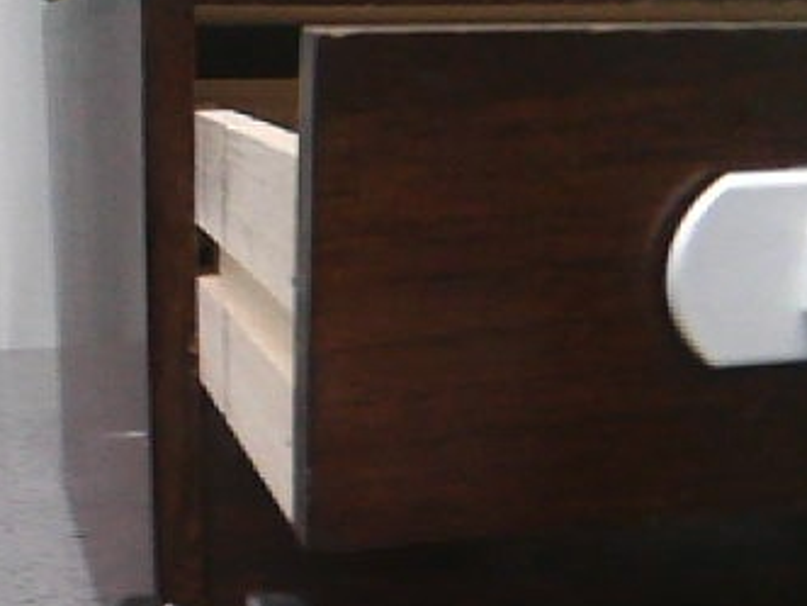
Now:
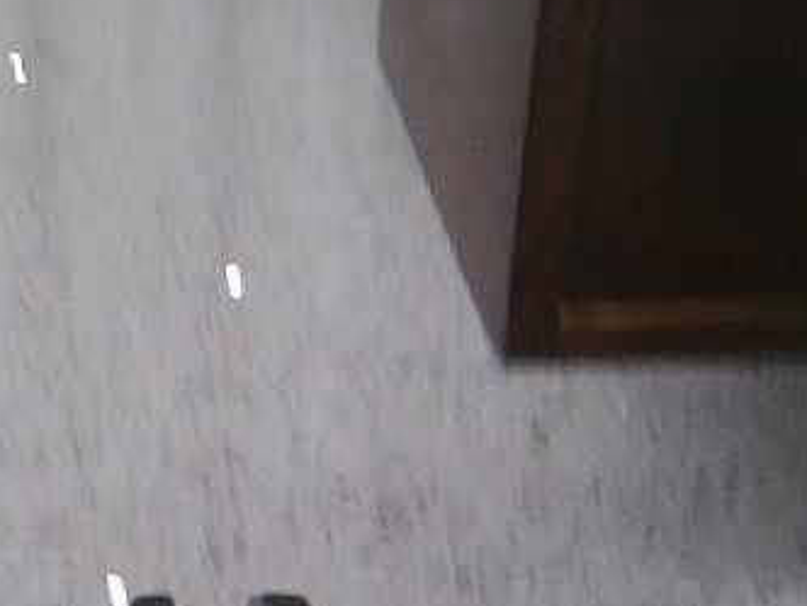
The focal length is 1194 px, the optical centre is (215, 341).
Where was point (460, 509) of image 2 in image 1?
out of view
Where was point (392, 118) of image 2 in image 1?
[74, 557]
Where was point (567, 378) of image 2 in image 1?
out of view
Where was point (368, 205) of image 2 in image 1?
out of view
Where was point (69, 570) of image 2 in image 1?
out of view
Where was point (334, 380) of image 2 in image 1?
out of view
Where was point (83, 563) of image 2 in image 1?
out of view
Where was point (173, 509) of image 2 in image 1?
out of view
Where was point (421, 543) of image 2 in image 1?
out of view
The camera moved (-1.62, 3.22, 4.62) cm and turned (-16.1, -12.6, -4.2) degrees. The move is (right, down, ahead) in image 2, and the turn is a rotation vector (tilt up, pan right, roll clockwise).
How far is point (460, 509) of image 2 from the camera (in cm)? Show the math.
In image 1: out of view, so can't triangulate
Depth by eye ≈ 24.4 cm
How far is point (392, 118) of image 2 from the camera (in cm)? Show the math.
In image 1: (74, 557)
Lens distortion: small
With the camera's turn undone = (74, 557) rotated by (16.1, 12.6, 4.2) degrees = (336, 216)
Parallax in y = 216 - 118 = 98 px
Pixels from centre = 216 - 341 = -125 px
Depth = (focal length * move down - pixels from centre * move ahead) / parallax = (1194 * 3.22 - (-125) * 4.62) / 98 = (3844.68 - (-577.5)) / 98 = 4422.18 / 98 = 45.1 cm
